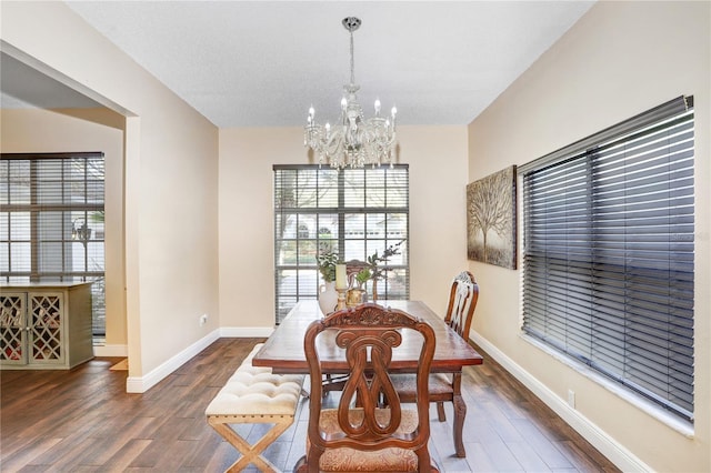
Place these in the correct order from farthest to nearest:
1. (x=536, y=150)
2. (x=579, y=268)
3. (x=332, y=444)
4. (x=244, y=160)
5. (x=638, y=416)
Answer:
(x=244, y=160), (x=536, y=150), (x=579, y=268), (x=638, y=416), (x=332, y=444)

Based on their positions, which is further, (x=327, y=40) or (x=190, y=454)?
(x=327, y=40)

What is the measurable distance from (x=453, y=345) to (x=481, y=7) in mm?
2145

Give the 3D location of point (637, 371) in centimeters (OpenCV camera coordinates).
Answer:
(159, 76, 193)

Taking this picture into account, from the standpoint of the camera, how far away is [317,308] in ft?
9.74

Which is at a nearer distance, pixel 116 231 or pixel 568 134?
pixel 568 134

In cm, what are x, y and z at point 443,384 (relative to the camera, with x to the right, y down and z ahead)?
(54, 91, 210)

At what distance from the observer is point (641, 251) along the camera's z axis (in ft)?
6.23

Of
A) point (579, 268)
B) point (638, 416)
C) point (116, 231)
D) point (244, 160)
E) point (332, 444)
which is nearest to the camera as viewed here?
point (332, 444)

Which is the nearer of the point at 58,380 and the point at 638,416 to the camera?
the point at 638,416

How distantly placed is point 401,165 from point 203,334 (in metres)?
3.29

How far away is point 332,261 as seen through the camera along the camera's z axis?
103 inches

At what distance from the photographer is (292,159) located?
15.1ft

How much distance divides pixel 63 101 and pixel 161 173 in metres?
1.55

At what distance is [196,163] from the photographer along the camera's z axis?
13.1 feet

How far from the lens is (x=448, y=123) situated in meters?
4.49

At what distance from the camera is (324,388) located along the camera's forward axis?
212cm

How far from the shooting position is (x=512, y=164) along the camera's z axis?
10.9 feet

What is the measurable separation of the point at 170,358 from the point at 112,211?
5.86 ft

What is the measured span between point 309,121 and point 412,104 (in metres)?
1.71

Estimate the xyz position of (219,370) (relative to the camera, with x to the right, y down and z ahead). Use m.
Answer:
(-1.38, 1.36, 3.48)

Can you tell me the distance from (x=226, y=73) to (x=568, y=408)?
387 centimetres

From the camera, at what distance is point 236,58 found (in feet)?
9.30
